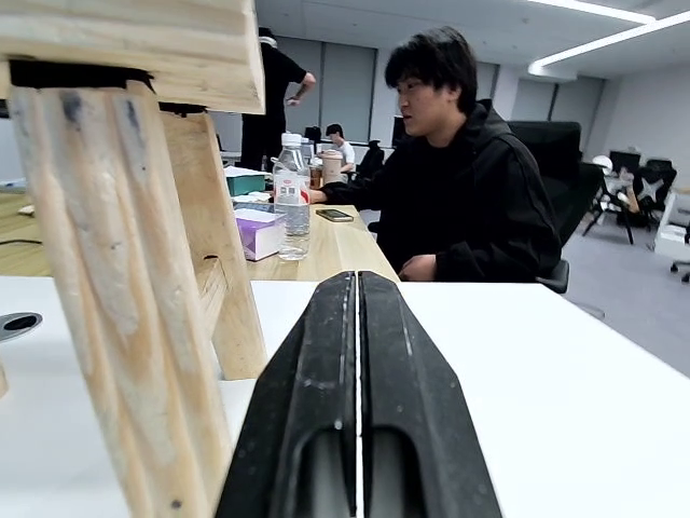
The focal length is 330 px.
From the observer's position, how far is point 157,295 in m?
0.114

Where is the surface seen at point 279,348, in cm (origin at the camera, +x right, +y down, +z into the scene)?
(-1.4, 1.5, 6.5)

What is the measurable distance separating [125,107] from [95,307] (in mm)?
63

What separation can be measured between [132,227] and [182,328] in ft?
0.127

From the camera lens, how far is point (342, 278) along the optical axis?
3.44 inches

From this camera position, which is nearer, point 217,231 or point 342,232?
point 217,231

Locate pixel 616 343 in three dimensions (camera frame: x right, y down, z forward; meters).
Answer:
(0.322, 0.090, 0.401)

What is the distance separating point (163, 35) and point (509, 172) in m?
0.825

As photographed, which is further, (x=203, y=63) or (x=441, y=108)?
(x=441, y=108)

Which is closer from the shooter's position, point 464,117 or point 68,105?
point 68,105

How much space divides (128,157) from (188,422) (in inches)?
3.82

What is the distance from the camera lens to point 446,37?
0.803 meters

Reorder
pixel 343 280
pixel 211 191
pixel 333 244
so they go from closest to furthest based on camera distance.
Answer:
1. pixel 343 280
2. pixel 211 191
3. pixel 333 244

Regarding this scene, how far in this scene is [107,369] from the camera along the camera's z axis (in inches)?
4.37

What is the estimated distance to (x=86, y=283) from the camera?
0.104 meters

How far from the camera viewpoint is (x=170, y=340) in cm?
11.9

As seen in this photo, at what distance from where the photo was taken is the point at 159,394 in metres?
0.118

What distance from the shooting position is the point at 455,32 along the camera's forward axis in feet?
2.655

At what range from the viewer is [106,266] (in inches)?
4.10

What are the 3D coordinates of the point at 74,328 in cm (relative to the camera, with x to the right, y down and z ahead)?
(-9.0, 1.9, 10.6)

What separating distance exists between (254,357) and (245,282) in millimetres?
71

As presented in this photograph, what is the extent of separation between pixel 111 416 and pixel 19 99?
0.101 meters

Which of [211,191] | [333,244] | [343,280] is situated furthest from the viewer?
[333,244]
